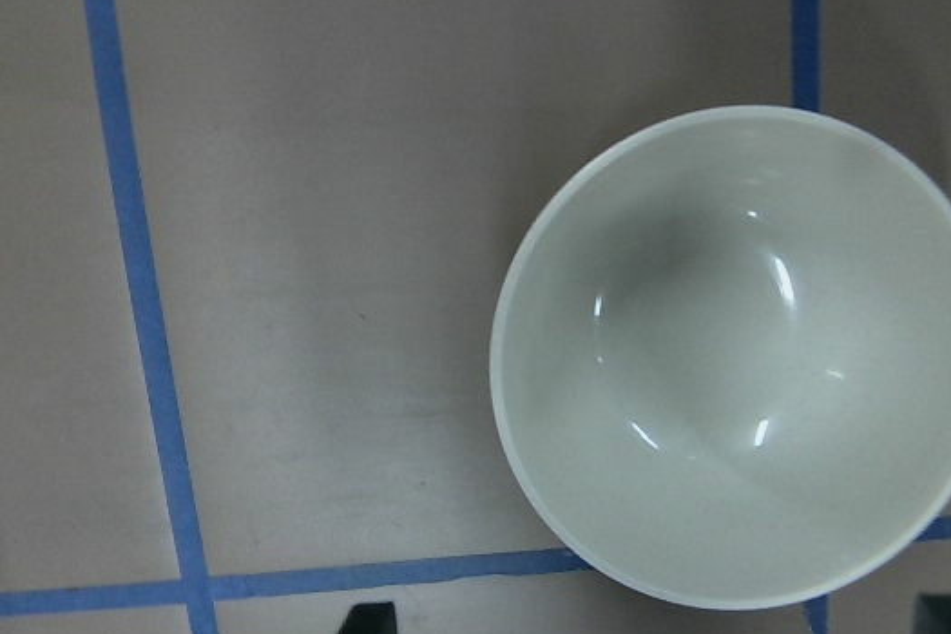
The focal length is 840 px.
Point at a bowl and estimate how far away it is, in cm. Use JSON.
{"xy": [747, 328], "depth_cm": 31.2}
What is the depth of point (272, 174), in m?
0.284
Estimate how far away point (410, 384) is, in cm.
30.5
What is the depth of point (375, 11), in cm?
27.6
